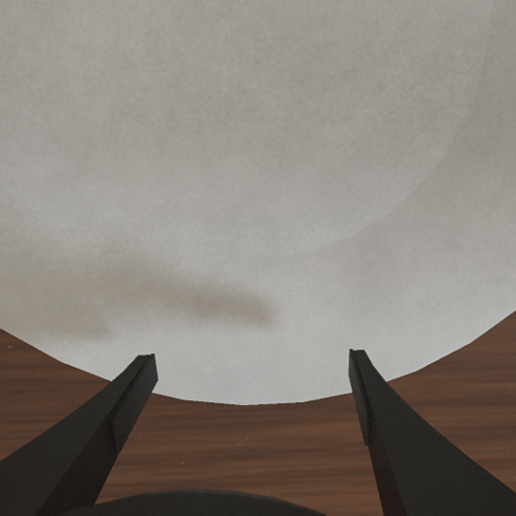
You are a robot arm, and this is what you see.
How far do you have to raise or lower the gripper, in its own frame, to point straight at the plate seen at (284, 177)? 2.0 in up
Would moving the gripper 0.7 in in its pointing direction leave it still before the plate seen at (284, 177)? yes
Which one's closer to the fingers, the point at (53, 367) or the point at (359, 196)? the point at (359, 196)
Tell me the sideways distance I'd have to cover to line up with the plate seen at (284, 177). 0.4 in to the right
